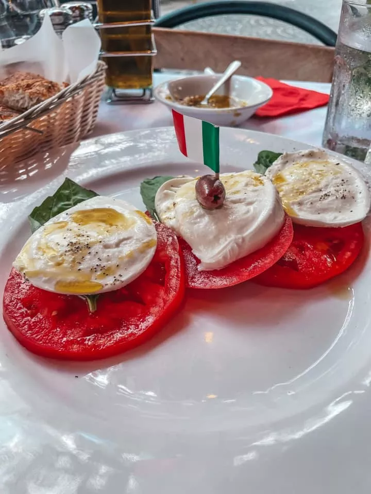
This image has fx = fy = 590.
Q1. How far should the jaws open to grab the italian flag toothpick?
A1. I'd say 27 mm.

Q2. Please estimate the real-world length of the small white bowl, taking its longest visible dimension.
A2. 105 mm, roughly.

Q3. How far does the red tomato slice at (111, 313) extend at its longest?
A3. I make the red tomato slice at (111, 313) about 105 mm.

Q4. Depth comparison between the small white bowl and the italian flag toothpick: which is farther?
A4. It would be the small white bowl.

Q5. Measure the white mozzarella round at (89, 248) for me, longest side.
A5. 88 mm.

